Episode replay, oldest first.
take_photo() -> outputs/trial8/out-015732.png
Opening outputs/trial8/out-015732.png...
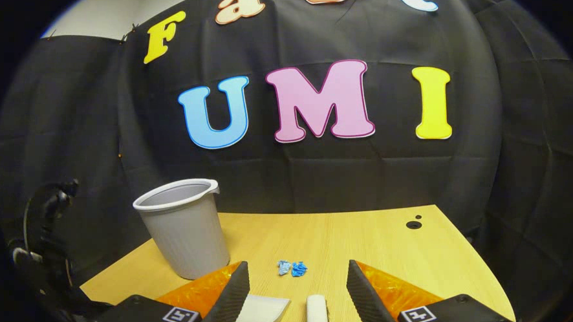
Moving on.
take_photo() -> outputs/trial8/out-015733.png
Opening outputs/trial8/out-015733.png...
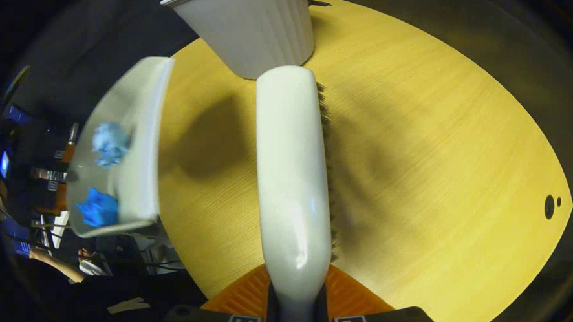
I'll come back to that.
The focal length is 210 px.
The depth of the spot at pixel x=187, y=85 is 9.9 inches.
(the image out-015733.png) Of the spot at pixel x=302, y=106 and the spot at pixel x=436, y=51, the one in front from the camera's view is the spot at pixel x=302, y=106.
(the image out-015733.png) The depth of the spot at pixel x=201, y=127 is 8.8 inches.
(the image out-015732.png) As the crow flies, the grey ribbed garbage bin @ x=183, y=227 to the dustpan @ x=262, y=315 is 10.4 inches.
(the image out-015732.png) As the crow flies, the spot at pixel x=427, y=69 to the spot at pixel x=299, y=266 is 31.6 inches.
